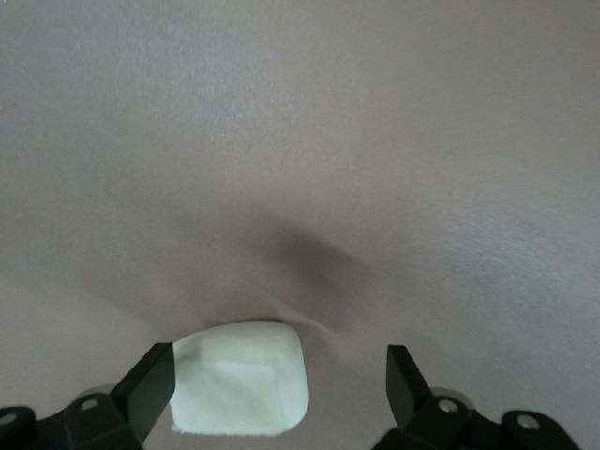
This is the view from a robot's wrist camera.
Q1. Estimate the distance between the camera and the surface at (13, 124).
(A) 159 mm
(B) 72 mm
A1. (A)

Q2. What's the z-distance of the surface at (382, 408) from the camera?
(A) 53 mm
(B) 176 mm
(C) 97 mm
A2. (B)

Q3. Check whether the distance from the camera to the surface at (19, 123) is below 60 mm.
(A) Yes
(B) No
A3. (B)

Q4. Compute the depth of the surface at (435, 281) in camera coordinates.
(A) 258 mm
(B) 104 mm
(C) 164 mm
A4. (C)

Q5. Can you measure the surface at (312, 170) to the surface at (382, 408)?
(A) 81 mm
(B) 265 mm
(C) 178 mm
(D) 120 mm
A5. (D)

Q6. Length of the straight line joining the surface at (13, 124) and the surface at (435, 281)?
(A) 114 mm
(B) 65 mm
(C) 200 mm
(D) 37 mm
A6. (C)

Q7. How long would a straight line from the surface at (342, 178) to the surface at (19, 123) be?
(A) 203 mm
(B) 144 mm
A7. (B)

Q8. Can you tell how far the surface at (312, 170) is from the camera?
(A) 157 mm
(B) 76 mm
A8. (A)

